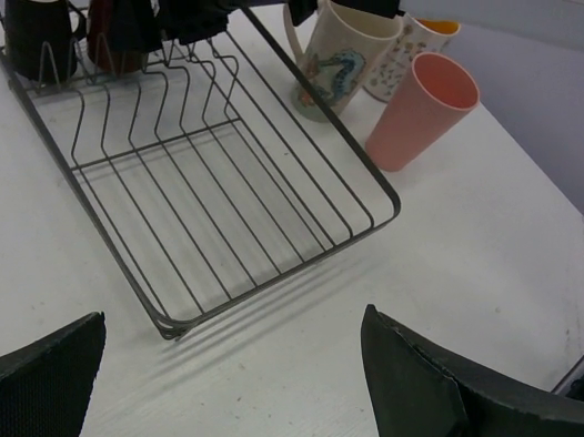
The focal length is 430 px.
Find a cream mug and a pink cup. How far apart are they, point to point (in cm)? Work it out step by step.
Cream mug: pixel (351, 39), depth ≈ 46.6 cm
Pink cup: pixel (422, 121), depth ≈ 49.1 cm
Difference across the image ≈ 11.8 cm
Depth difference = 49.1 − 46.6 = 2.5 cm
Distance = √(difference across the image² + depth difference²) = √(11.8² + 2.5²) = 12.1 cm
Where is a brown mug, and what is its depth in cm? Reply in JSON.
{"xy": [119, 63], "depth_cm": 47.2}
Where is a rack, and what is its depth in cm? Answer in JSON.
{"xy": [212, 193], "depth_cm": 47.6}
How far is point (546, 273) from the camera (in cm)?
58.0
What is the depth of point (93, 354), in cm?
14.3
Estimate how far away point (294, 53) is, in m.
0.558
